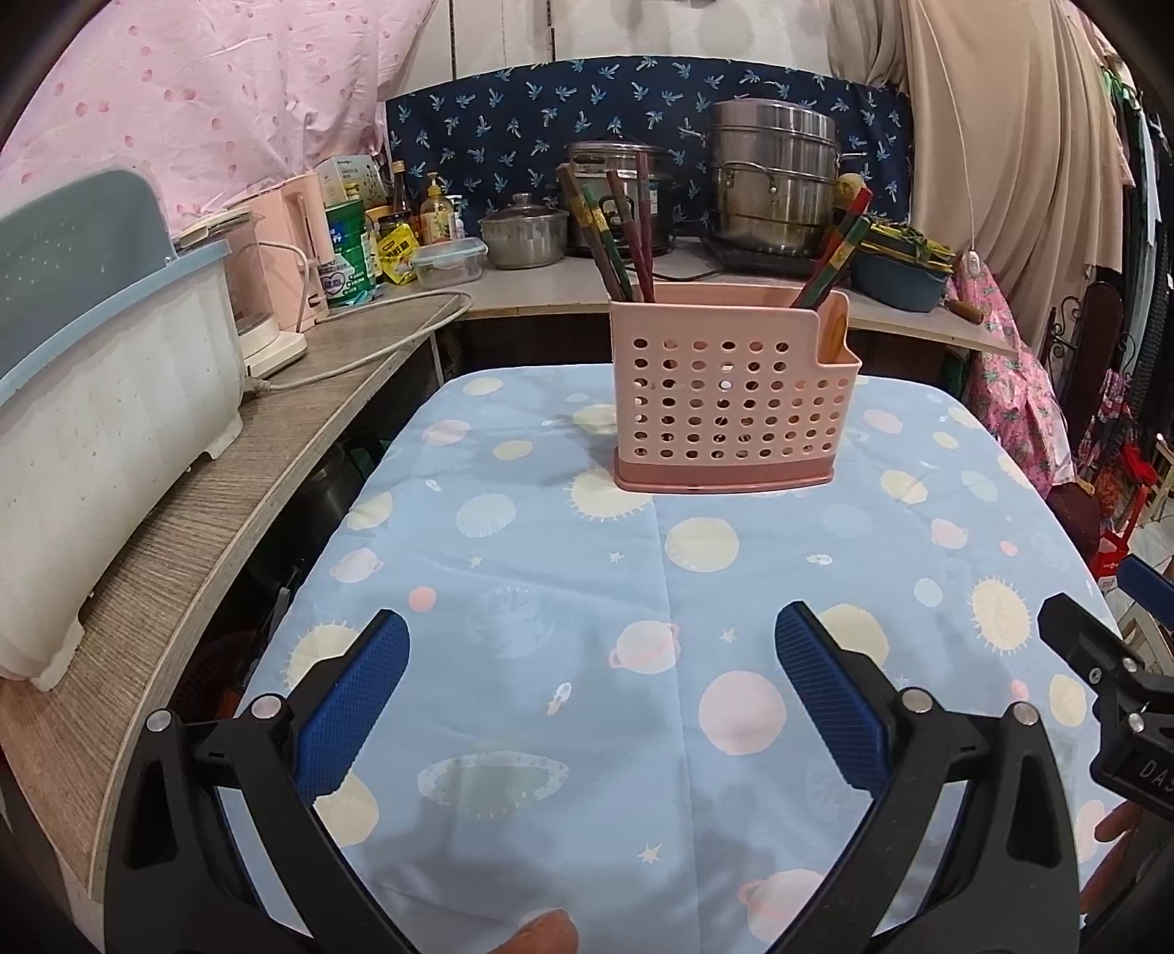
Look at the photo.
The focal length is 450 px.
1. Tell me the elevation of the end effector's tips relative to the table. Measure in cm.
11.8
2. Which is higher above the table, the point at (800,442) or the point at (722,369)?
point at (722,369)
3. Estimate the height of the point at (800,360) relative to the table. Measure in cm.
10.8
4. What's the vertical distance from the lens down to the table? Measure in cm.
22.6
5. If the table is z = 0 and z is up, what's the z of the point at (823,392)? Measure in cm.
8.2
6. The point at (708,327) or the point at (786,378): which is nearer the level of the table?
point at (786,378)
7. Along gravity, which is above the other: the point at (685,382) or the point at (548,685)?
point at (685,382)
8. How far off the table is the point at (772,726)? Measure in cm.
0.0
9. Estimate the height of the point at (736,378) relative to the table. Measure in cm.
9.4
